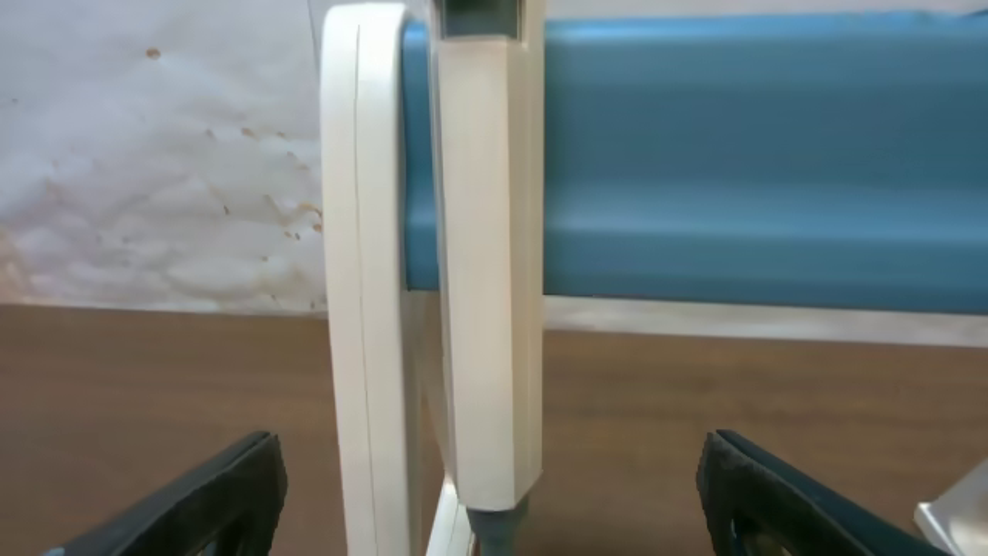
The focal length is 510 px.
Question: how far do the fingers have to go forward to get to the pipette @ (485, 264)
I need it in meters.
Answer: 0.024 m.

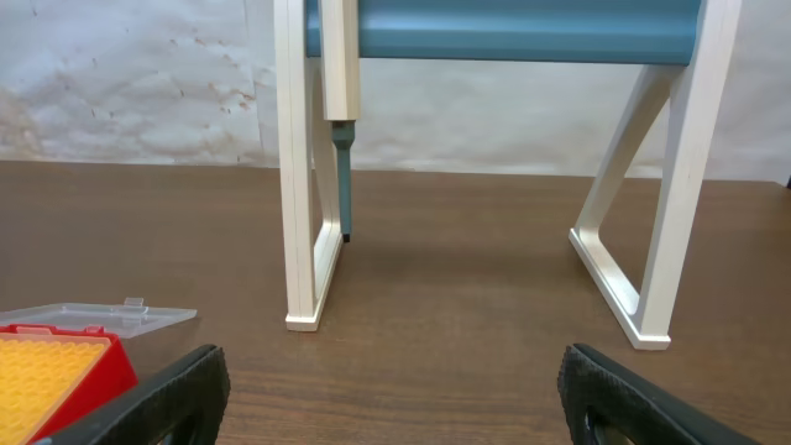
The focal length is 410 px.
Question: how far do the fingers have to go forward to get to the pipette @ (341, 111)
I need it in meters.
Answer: 0.186 m.

